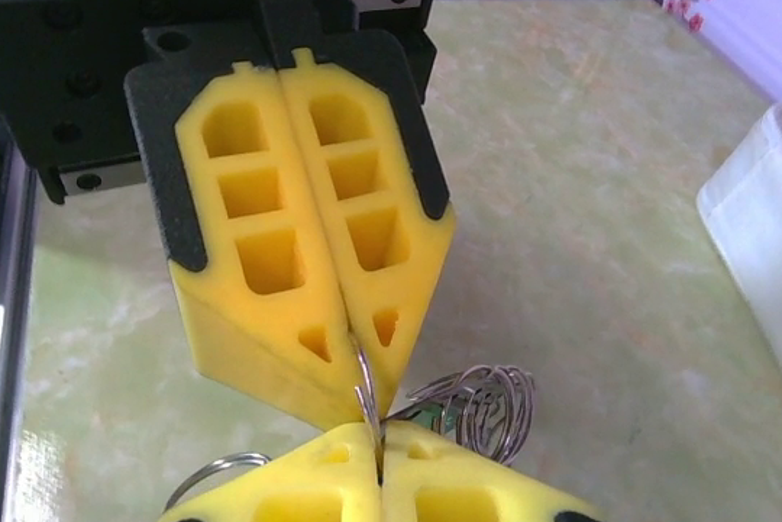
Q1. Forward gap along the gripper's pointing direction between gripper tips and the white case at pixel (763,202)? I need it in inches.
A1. Roughly 12.0 in.

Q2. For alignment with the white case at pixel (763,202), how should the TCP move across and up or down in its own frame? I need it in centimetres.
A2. It's 28.3 cm right and 7.7 cm down.

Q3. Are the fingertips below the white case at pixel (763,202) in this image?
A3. Yes.

